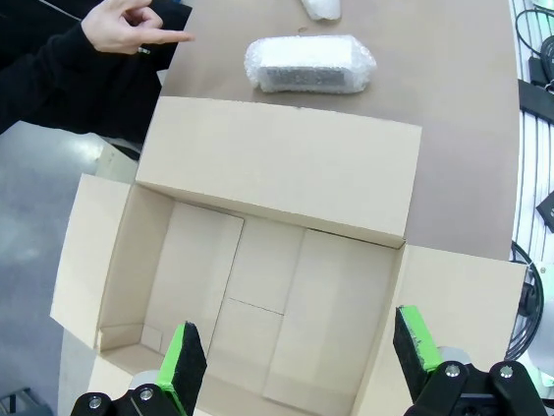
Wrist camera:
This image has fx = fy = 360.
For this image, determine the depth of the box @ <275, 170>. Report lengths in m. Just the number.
0.392
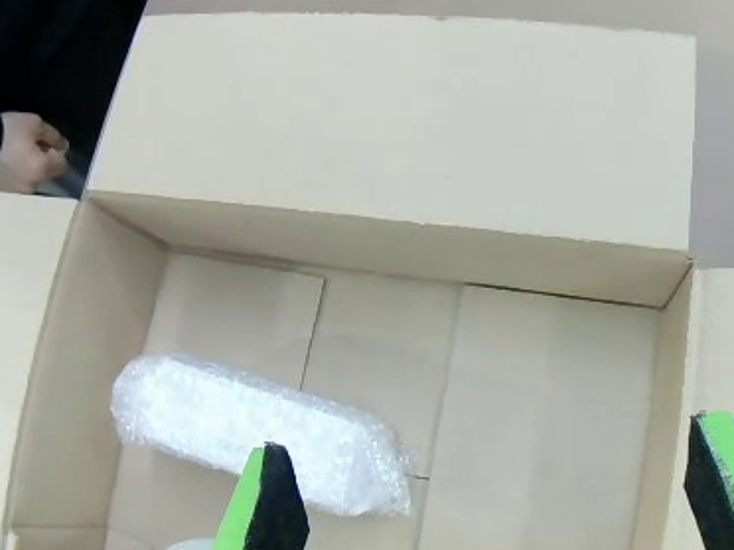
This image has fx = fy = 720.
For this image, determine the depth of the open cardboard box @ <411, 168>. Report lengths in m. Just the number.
0.358
